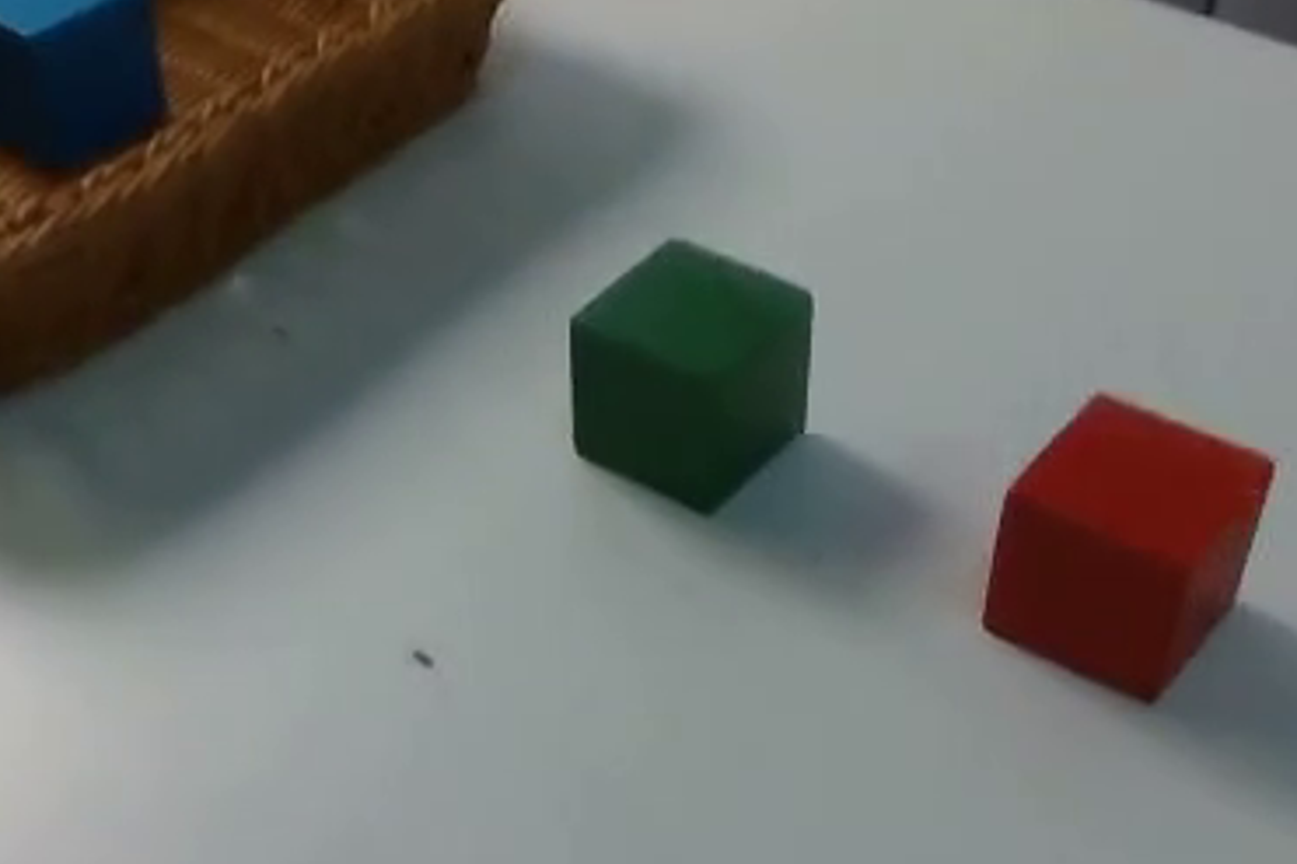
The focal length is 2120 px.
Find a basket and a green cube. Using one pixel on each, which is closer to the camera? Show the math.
Basket: pixel (8, 344), depth: about 64.1 cm
Green cube: pixel (693, 365), depth: about 57.6 cm
Compare the depths: 57.6 < 64.1
Closer: green cube
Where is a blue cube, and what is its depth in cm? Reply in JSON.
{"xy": [57, 54], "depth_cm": 69.6}
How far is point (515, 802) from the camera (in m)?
0.536
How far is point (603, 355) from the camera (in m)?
0.594
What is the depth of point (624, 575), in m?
0.592
